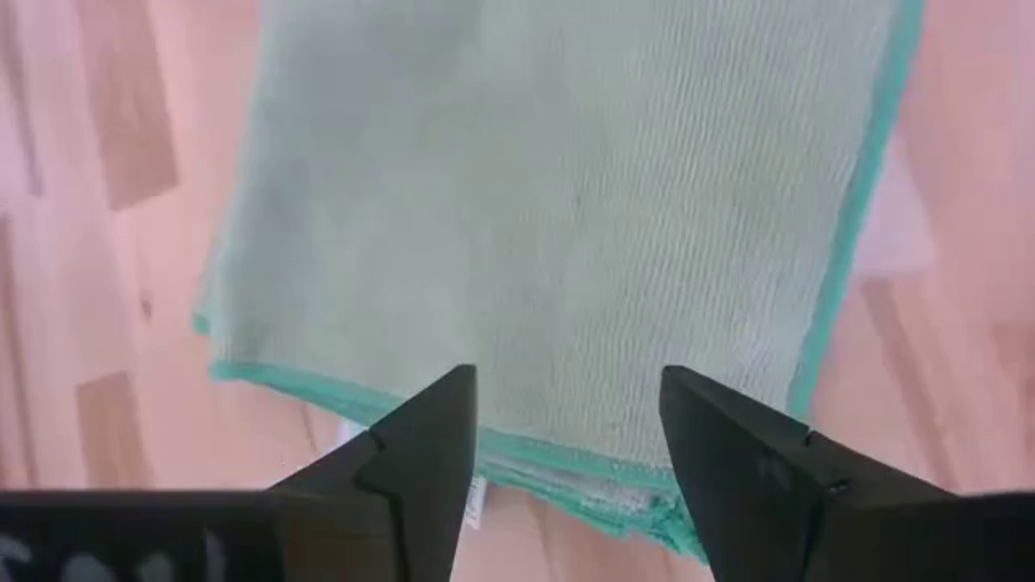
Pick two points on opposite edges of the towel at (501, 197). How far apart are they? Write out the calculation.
True size ≈ 22.8 cm
Opposite edges: (248, 131), (842, 287)
Size in pixels = √((842 − 248)² + (287 − 131)²) = 614 px
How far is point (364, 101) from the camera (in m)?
0.203
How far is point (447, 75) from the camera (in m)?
0.193
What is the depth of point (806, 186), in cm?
15.5
